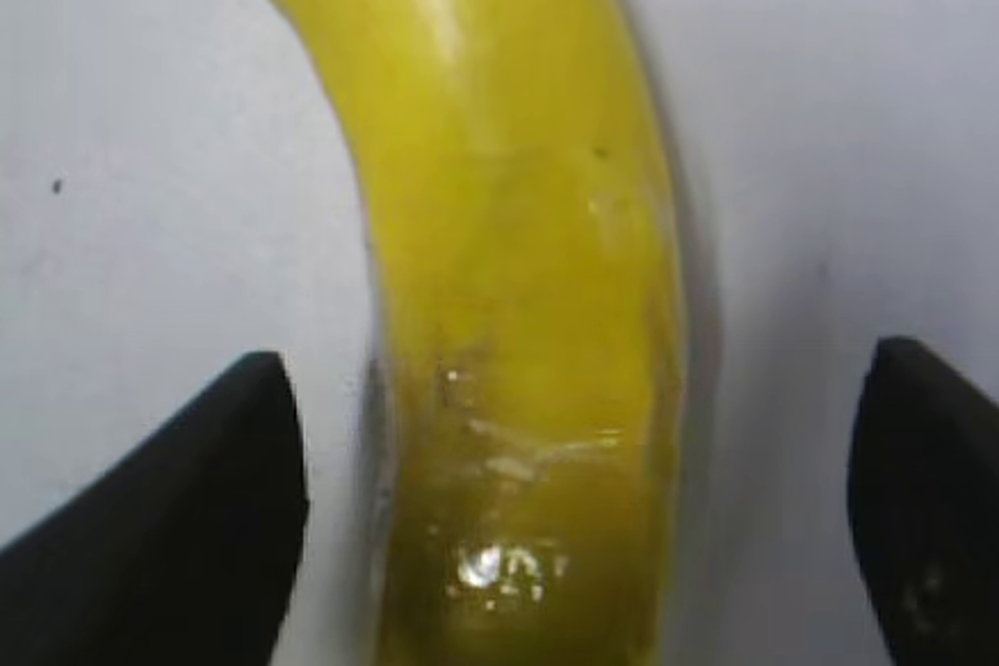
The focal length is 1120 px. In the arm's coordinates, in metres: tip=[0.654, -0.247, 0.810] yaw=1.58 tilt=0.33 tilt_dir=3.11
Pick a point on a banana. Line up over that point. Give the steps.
Banana: pixel (512, 226)
Spot straight below the gripper: (582, 444)
Offset right in the picture ≈ -0.007 m
Offset up in the picture ≈ 0.025 m
Picture right, in the arm's axes = (cos(yaw), sin(yaw)) = (cos(1.58), sin(1.58)) = (-0.009, 1.000)
Picture up, in the arm's axes = (-sin(yaw), cos(yaw)) = (-1.000, -0.009)
Move = offset right * picture right + offset up * picture up = -0.007 * (-0.009, 1.000) + 0.025 * (-1.000, -0.009) = (-0.025, -0.007) m
Target = tip + move = (0.654, -0.247) + (-0.025, -0.007) = (0.629, -0.254) m
Distance to move = sqrt((-0.025)^2 + (-0.007)^2) = 0.026 m
Lined up to begin with (within 0.02 m)? 0.026 >= 0.02, so no
